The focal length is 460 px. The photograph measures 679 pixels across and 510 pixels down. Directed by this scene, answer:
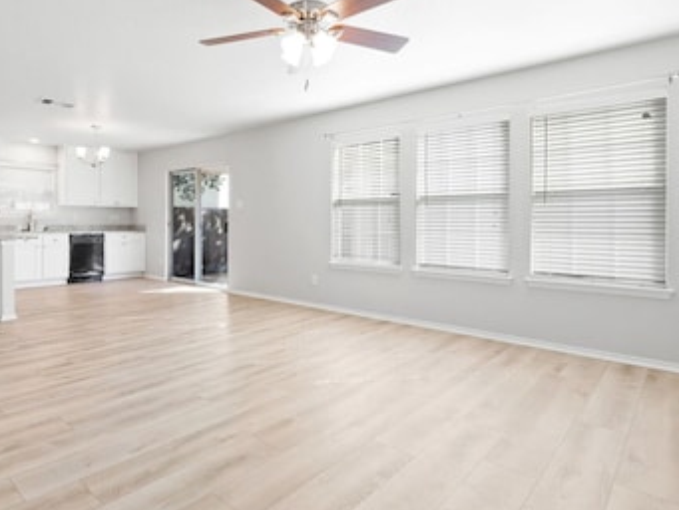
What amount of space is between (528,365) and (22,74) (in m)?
4.92

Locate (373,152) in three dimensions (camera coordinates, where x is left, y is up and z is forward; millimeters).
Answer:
(-324, 1195, 5247)

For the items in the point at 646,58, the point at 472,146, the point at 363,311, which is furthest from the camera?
the point at 363,311

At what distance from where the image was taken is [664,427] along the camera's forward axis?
281 centimetres

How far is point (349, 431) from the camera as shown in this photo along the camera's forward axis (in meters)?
2.47

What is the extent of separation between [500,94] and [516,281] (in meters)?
1.69

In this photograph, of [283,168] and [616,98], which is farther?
[283,168]

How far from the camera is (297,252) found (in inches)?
236

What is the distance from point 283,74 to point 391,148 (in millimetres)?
1588

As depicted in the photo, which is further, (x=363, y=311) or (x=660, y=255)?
(x=363, y=311)

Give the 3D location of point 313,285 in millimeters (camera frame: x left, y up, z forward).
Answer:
(396, -356, 5853)

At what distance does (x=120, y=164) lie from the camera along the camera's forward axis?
8.01m

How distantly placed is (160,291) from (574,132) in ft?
18.2

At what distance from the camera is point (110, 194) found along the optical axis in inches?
312

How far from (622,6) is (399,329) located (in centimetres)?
309

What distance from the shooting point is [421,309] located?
4977 mm

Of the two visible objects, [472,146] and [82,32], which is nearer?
[82,32]

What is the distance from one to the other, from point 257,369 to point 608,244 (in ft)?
9.53

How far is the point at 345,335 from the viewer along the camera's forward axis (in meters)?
4.45

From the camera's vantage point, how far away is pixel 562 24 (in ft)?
10.8

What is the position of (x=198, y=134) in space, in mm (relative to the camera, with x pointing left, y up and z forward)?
(2228, 1884, 6654)

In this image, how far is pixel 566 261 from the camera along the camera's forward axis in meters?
4.20

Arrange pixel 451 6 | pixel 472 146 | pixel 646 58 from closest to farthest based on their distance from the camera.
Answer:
pixel 451 6 < pixel 646 58 < pixel 472 146
